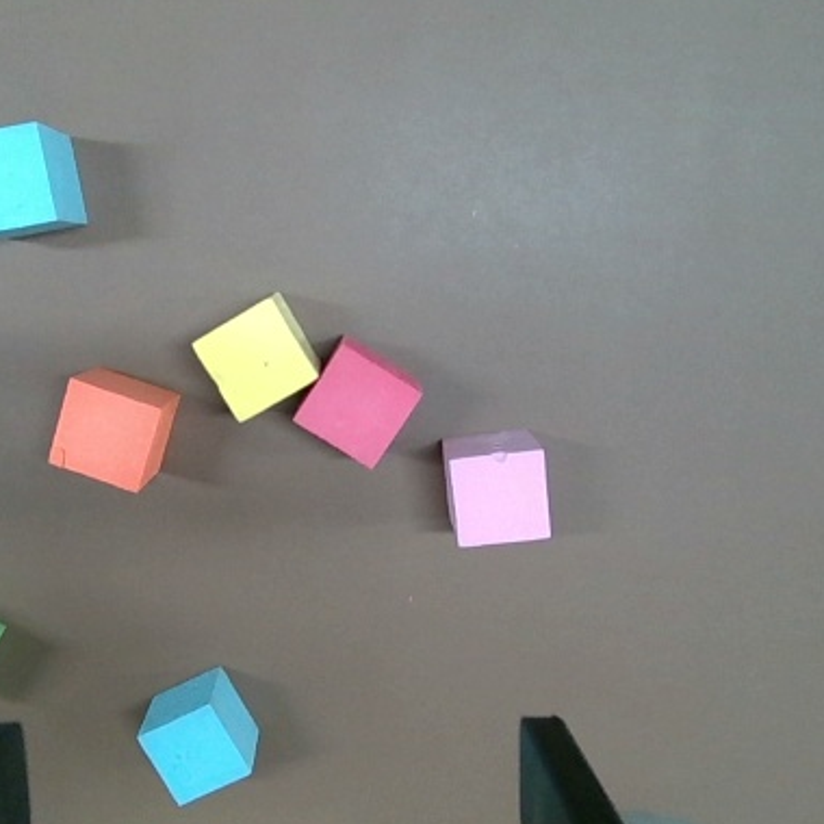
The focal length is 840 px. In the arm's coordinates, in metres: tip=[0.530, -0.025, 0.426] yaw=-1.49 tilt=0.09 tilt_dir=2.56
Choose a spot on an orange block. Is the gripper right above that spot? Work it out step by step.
Orange block: pixel (116, 415)
Where the gripper would land: (340, 408)
Gap right in the image ≈ -0.143 m
Gap up in the image ≈ -0.002 m
Image right, in the arm's axes = (cos(yaw), sin(yaw)) = (cos(-1.49), sin(-1.49)) = (0.081, -0.997)
Image up, in the arm's axes = (-sin(yaw), cos(yaw)) = (0.997, 0.081)
Move = gap right * image right + gap up * image up = -0.143 * (0.081, -0.997) + (-0.002) * (0.997, 0.081) = (-0.014, 0.142) m
Target = tip + move = (0.530, -0.025) + (-0.014, 0.142) = (0.516, 0.117) m
Distance to move = sqrt((-0.014)^2 + 0.142^2) = 0.143 m
Lined up (within 0.02 m)? 0.143 >= 0.02, so no
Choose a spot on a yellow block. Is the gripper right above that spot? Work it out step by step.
Yellow block: pixel (261, 361)
Where the gripper would land: (340, 408)
Gap right in the image ≈ -0.049 m
Gap up in the image ≈ 0.031 m
Image right, in the arm's axes = (cos(yaw), sin(yaw)) = (cos(-1.49), sin(-1.49)) = (0.081, -0.997)
Image up, in the arm's axes = (-sin(yaw), cos(yaw)) = (0.997, 0.081)
Move = gap right * image right + gap up * image up = -0.049 * (0.081, -0.997) + 0.031 * (0.997, 0.081) = (0.027, 0.051) m
Target = tip + move = (0.530, -0.025) + (0.027, 0.051) = (0.557, 0.026) m
Distance to move = sqrt(0.027^2 + 0.051^2) = 0.058 m
Lined up (within 0.02 m)? 0.058 >= 0.02, so no
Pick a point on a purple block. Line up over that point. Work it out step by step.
Purple block: pixel (495, 473)
Where the gripper would land: (340, 408)
Gap right in the image ≈ 0.096 m
Gap up in the image ≈ -0.042 m
Image right, in the arm's axes = (cos(yaw), sin(yaw)) = (cos(-1.49), sin(-1.49)) = (0.081, -0.997)
Image up, in the arm's axes = (-sin(yaw), cos(yaw)) = (0.997, 0.081)
Move = gap right * image right + gap up * image up = 0.096 * (0.081, -0.997) + (-0.042) * (0.997, 0.081) = (-0.034, -0.099) m
Target = tip + move = (0.530, -0.025) + (-0.034, -0.099) = (0.496, -0.124) m
Distance to move = sqrt((-0.034)^2 + (-0.099)^2) = 0.105 m
Lined up already (within 0.02 m)? 0.105 >= 0.02, so no
